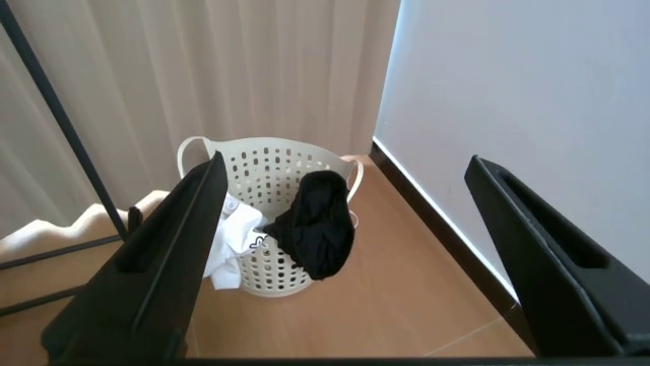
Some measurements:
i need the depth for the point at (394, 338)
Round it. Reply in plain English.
From the lens, the point at (394, 338) is about 90 cm away.
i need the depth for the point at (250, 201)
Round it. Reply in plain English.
From the lens, the point at (250, 201) is about 110 cm away.
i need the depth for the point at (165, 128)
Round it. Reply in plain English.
From the lens, the point at (165, 128) is about 102 cm away.
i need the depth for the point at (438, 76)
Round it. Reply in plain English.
From the lens, the point at (438, 76) is about 100 cm away.
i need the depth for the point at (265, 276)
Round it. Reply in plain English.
From the lens, the point at (265, 276) is about 85 cm away.
